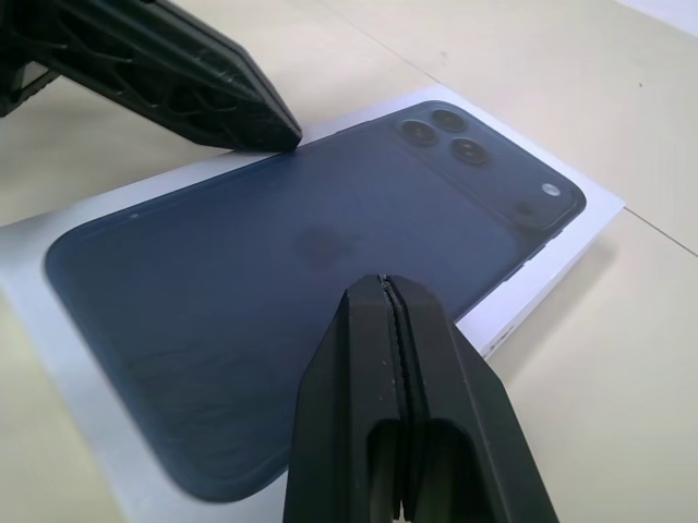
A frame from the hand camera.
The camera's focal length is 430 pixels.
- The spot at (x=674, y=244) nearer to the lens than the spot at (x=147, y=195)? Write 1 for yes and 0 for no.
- 0
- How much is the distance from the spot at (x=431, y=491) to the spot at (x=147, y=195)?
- I'd say 0.098 m.
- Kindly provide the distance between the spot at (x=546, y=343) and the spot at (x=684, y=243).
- Just about 0.097 m.
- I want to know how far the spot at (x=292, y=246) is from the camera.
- Depth: 0.115 m.
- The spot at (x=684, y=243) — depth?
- It's 0.179 m away.
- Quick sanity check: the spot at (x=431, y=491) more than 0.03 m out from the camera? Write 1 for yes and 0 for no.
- 1
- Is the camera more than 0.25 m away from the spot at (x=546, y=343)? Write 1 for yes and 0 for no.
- 0
